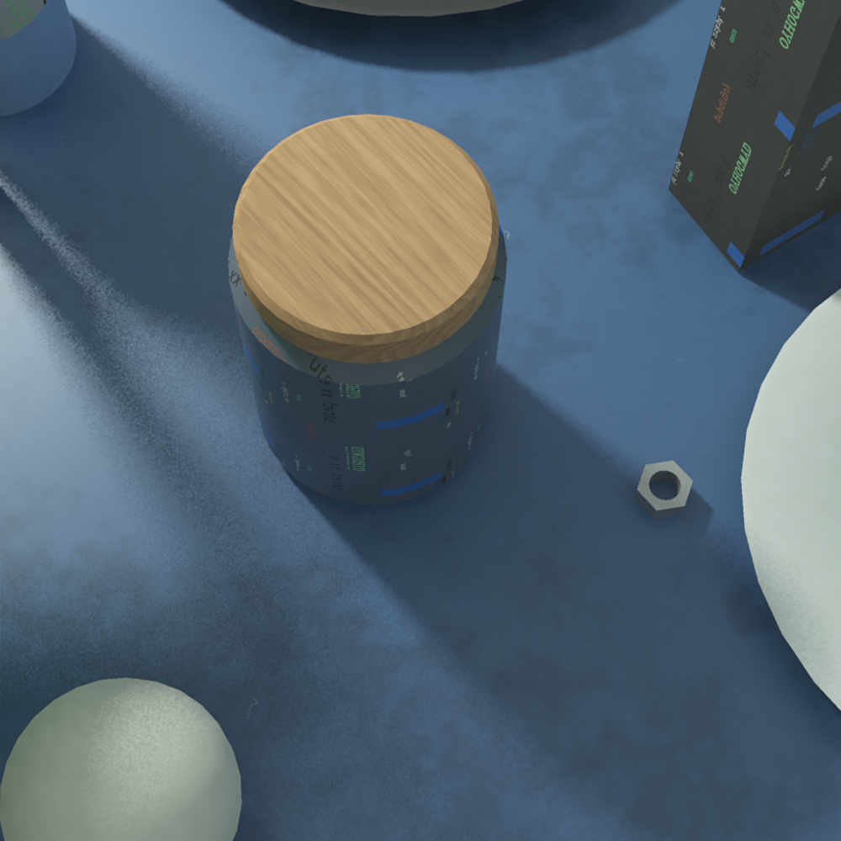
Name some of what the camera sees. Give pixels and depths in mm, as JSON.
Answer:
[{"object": "ball", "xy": [121, 769], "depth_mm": 410}, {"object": "jar", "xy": [369, 305], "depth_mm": 408}]

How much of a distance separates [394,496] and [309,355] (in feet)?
0.301

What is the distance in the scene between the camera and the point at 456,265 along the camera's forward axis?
1.356 ft

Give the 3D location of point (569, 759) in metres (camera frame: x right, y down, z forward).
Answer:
(0.046, 0.104, 0.478)

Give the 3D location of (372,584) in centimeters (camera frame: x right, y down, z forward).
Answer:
(-1.5, 5.3, 50.0)

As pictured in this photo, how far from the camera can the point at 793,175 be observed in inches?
19.59

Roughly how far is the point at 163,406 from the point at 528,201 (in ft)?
0.488

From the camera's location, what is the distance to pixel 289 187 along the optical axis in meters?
0.422

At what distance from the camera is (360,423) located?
445 millimetres

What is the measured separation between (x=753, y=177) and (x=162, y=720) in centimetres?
25.1

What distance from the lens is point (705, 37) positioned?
58.7 cm

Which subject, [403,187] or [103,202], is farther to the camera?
[103,202]

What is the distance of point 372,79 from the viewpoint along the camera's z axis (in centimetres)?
57.9

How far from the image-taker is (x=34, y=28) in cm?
54.3

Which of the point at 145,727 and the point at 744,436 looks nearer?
the point at 145,727

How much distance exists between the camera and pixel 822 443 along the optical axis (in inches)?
20.05

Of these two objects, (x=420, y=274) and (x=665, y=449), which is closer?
(x=420, y=274)

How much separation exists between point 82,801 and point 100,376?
0.168m
